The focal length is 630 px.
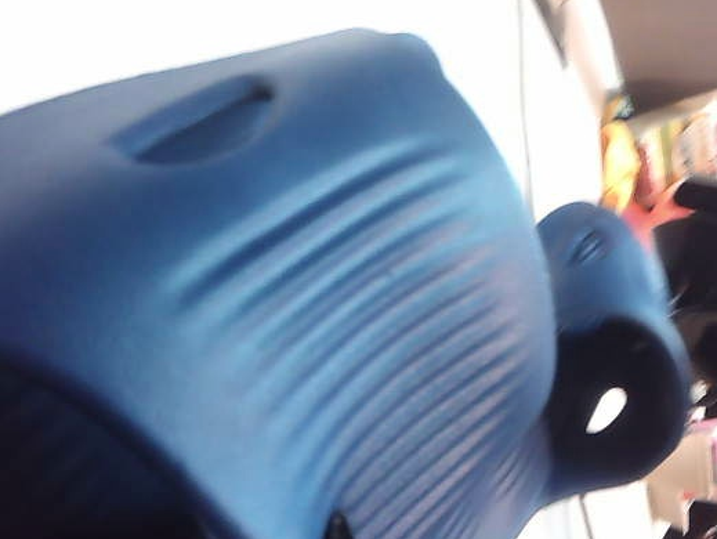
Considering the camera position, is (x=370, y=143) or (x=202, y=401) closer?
(x=202, y=401)

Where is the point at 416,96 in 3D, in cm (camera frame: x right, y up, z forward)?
(1.0, 3.1, 11.3)

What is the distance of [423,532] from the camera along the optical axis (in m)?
0.115

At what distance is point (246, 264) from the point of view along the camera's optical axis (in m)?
0.088

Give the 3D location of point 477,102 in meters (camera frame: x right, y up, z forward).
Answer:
(0.075, 0.105, 0.397)

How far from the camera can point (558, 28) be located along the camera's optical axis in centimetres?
64.1

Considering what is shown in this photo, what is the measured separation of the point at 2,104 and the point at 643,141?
0.839m

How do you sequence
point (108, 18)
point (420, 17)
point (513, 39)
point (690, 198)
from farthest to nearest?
1. point (513, 39)
2. point (690, 198)
3. point (420, 17)
4. point (108, 18)

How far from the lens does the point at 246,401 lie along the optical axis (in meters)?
0.085

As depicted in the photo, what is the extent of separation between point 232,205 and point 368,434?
43mm

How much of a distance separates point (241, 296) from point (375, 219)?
2.7 centimetres

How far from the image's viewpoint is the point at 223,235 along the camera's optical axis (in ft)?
0.285

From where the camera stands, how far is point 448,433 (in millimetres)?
117

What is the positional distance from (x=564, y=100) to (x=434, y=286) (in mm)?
587

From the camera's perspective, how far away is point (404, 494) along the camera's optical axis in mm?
110

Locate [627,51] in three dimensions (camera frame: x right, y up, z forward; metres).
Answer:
(0.345, 0.279, 0.811)

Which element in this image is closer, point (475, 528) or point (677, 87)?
point (475, 528)

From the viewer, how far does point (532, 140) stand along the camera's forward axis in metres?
0.515

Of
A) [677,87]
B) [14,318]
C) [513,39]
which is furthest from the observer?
[677,87]

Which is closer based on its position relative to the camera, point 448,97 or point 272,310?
point 272,310

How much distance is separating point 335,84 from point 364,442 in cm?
6.0

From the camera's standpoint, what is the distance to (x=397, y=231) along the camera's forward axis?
0.106 meters
